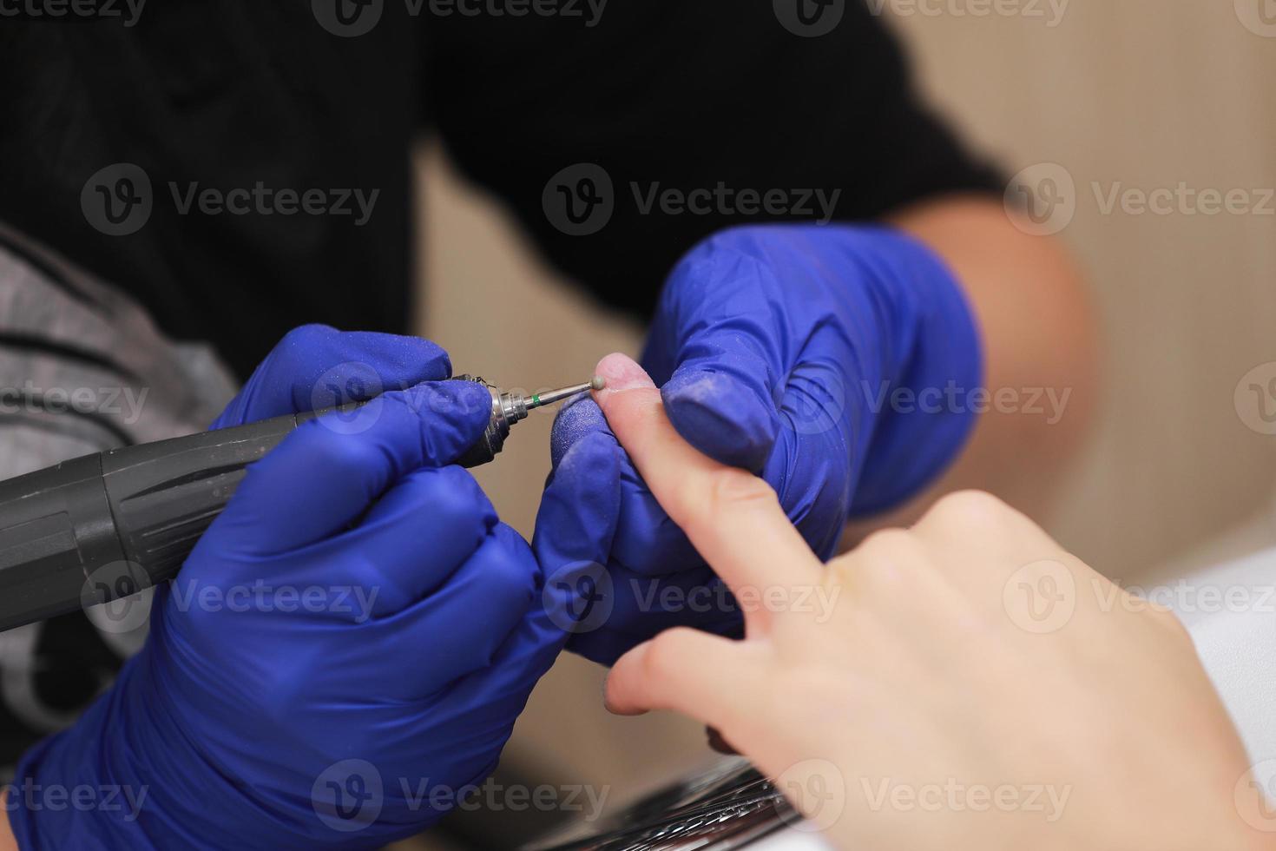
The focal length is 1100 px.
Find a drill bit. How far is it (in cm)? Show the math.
Pixel: (564, 393)
Opposite edges: (527, 404), (606, 380)
Size in pixels = sqrt((606 - 527)**2 + (404 - 380)**2) = 83 px
True size ~ 2.1 cm
Distance = focal length * true size / size in pixels = 1100 * 2.1 / 83 = 27.8 cm
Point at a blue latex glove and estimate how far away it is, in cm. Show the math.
Pixel: (787, 399)
Opposite edges: (569, 647), (925, 249)
Size in pixels = sqrt((925 - 569)**2 + (647 - 249)**2) = 534 px
True size ~ 15.7 cm
Distance = focal length * true size / size in pixels = 1100 * 15.7 / 534 = 32.3 cm
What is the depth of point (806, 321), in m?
0.323
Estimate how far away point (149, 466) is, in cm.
25.4
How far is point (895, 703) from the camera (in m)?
0.231
